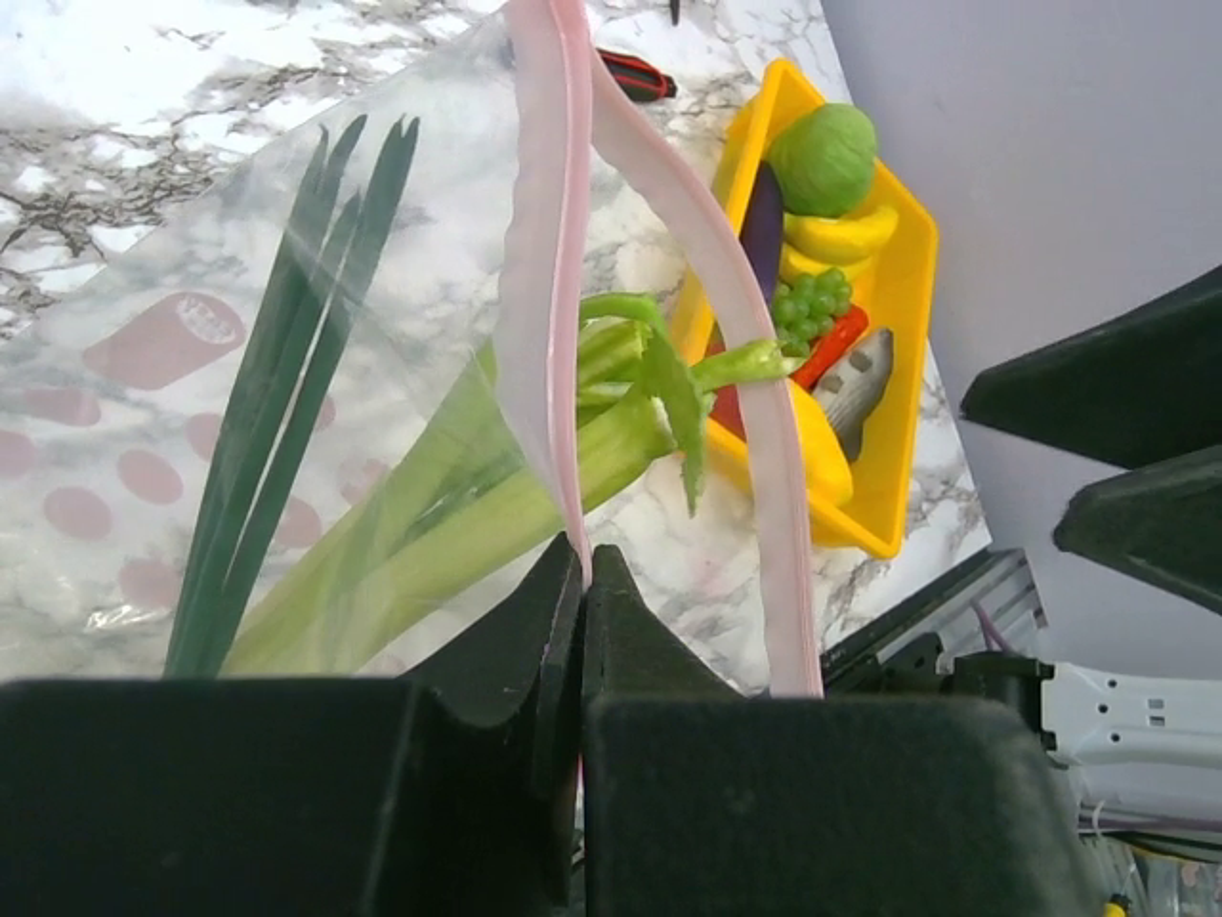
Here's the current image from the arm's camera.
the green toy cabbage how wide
0.088 metres.
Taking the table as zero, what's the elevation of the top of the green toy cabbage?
0.097 metres.
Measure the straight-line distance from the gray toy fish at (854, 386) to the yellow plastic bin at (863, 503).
0.100 metres.
